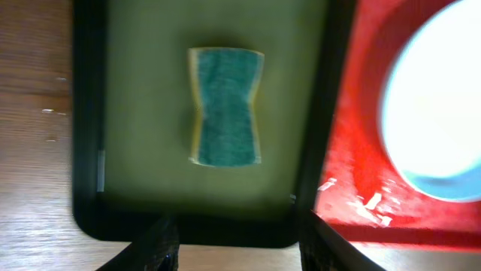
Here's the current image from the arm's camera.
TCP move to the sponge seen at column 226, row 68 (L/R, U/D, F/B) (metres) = left 0.011 / up 0.038 / forward 0.114
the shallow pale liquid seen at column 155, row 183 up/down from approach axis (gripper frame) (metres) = down 0.063
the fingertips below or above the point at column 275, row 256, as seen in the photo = above
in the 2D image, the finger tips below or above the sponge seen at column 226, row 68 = below
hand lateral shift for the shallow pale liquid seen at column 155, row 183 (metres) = left 0.077
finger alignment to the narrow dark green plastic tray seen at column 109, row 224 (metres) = left 0.114 / down 0.089
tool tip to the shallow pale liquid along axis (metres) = 0.108
